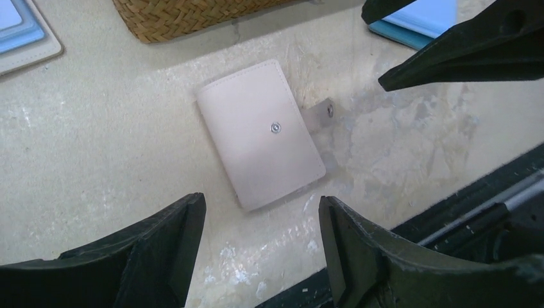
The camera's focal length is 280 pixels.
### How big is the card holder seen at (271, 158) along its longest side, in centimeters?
10 cm

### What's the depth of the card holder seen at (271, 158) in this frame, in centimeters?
22 cm

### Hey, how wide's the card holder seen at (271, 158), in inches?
3 in

